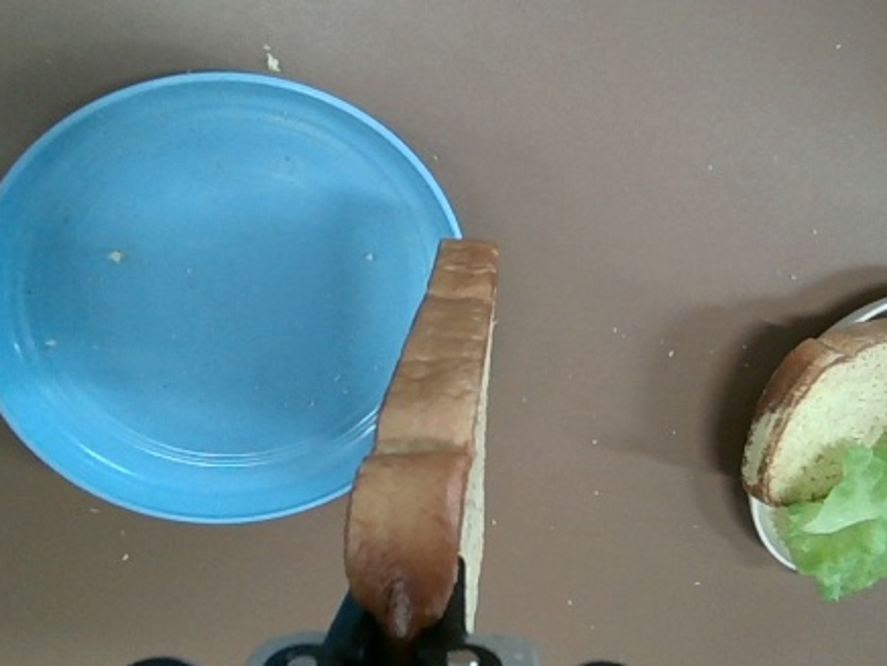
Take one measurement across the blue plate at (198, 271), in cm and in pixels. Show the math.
Physical size ~ 19.0 cm
Edges: (106, 497), (282, 80)
Apparent size = sqrt((282 - 106)**2 + (497 - 80)**2) = 453 px
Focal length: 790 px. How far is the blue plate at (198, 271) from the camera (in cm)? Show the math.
Depth = focal length * physical size / apparent size = 790 * 19.0 / 453 = 33.1 cm
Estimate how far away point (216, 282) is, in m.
0.333
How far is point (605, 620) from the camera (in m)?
0.487
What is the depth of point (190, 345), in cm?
33.9
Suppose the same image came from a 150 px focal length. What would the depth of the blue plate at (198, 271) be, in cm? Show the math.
Depth = focal length * physical size / apparent size = 150 * 19.0 / 453 = 6.3 cm
